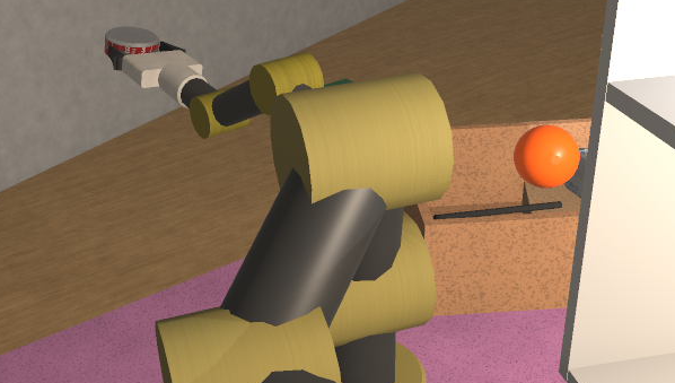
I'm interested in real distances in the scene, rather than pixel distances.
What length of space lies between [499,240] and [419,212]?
0.091 m

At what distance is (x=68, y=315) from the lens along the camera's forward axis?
7.942ft

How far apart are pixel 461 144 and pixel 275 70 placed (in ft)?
1.067

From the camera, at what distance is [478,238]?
2.896 ft

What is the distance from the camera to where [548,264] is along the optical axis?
0.906 m

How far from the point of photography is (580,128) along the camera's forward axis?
1.110 metres

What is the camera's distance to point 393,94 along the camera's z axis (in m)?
0.625

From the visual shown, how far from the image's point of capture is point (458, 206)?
1147mm

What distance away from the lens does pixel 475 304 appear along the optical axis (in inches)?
36.34

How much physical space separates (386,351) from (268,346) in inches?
7.85

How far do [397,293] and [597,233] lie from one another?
0.650ft

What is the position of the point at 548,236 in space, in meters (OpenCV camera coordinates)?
(0.229, 0.049, 0.889)

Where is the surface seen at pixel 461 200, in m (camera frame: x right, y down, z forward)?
(0.174, 0.013, 1.146)

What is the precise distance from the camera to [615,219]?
0.744 metres
